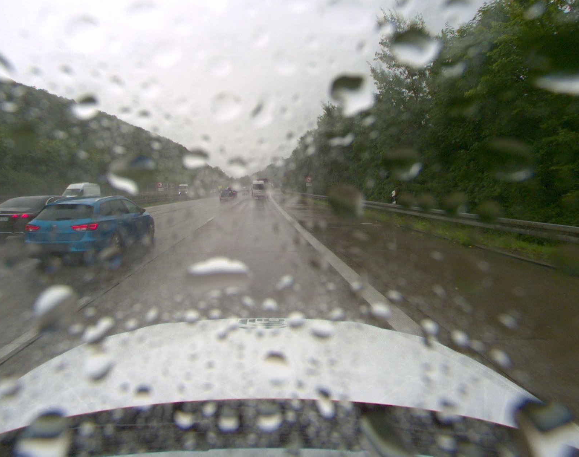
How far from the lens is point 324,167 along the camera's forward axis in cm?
4941

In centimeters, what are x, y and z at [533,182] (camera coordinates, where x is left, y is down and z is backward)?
(-826, -163, -1296)

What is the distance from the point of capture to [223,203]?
42675 millimetres

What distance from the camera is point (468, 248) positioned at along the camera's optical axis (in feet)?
29.5

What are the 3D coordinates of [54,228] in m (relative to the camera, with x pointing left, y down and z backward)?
(3.82, 0.01, -5.33)

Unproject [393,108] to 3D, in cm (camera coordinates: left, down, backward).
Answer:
(-554, -644, -1908)

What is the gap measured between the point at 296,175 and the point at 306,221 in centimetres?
592

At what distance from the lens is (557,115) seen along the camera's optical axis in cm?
1187

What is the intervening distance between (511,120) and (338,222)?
31332mm

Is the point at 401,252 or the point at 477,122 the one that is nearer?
the point at 401,252

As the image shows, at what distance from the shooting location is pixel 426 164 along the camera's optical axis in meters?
21.0

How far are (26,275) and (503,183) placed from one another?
599 inches

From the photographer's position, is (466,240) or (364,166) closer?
(466,240)

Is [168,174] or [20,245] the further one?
[168,174]

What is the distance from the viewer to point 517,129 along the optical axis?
43.9ft

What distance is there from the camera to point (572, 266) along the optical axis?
663 cm

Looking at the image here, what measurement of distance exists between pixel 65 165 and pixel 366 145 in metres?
61.5

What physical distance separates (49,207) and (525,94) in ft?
57.7

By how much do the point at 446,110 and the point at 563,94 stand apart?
20.2 feet

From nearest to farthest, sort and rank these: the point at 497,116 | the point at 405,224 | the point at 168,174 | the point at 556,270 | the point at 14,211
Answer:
the point at 14,211, the point at 556,270, the point at 405,224, the point at 497,116, the point at 168,174

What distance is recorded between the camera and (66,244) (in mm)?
5553

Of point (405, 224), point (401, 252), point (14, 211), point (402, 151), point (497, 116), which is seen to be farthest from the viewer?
point (402, 151)

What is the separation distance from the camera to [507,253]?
798 centimetres
